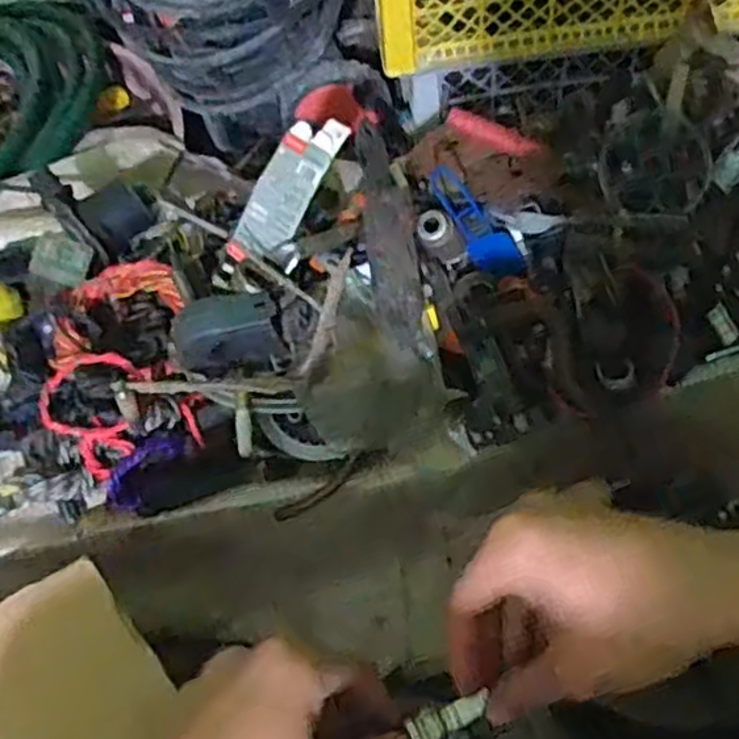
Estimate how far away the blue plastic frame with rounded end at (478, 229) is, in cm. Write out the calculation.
Opposite edges: (429, 185), (525, 273)
Actual size ≈ 10.8 cm
Size in the image = √((525 − 429)² + (273 − 185)²) = 130 px
Focal length ≈ 800 px
Depth = focal length × actual size ÷ size in the image = 800 × 10.8 ÷ 130 = 66.5 cm
